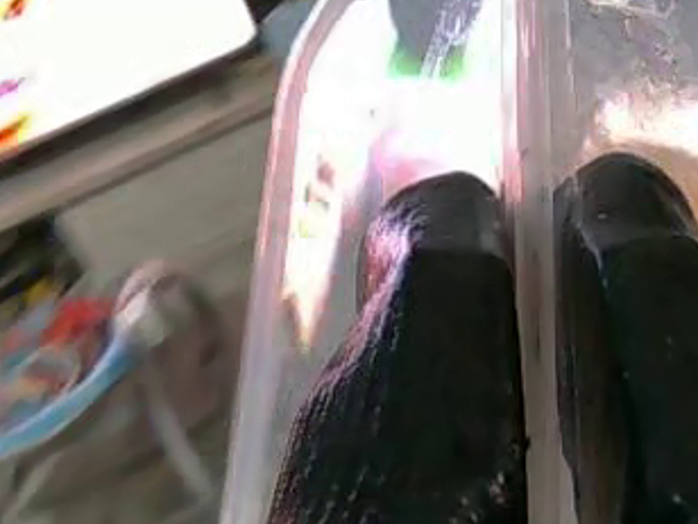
1. which is deeper pixel (662, 302) or pixel (64, 379)
pixel (64, 379)
2. farther from camera: pixel (690, 19) or pixel (402, 302)?
pixel (690, 19)
3. Pixel (499, 237) further away than pixel (470, 7)? Answer yes or no.
no
